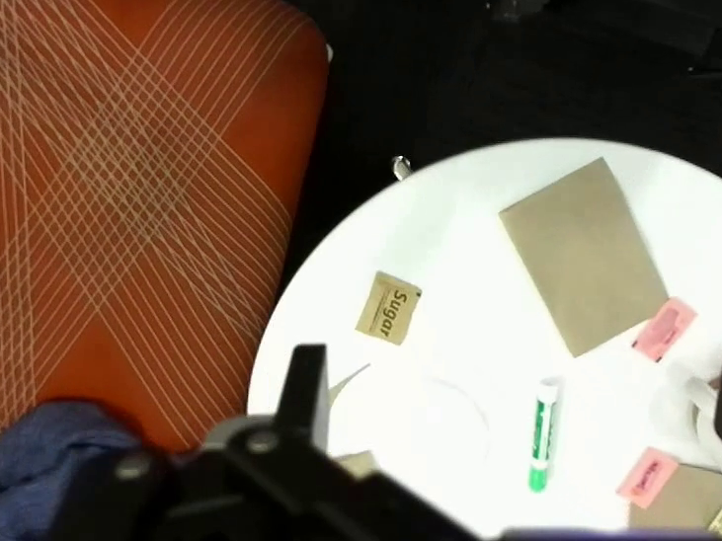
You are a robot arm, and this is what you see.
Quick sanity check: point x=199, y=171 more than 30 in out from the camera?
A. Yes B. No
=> A. Yes
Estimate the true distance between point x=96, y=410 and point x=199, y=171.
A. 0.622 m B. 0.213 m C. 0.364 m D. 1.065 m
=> C. 0.364 m
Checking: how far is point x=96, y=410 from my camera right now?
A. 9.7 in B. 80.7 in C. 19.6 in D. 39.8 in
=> D. 39.8 in
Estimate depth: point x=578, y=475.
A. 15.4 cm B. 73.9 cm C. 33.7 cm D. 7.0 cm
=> B. 73.9 cm
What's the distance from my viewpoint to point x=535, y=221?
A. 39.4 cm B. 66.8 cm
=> B. 66.8 cm
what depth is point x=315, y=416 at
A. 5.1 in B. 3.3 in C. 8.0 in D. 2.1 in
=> A. 5.1 in
